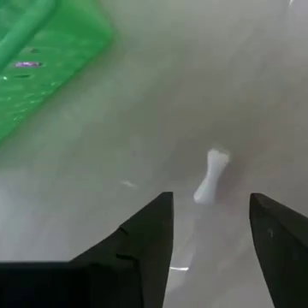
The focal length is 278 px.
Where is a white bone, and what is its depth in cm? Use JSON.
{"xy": [208, 175], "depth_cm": 12.4}
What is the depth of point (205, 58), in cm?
11.5
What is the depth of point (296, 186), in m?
0.116
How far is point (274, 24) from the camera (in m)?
0.107
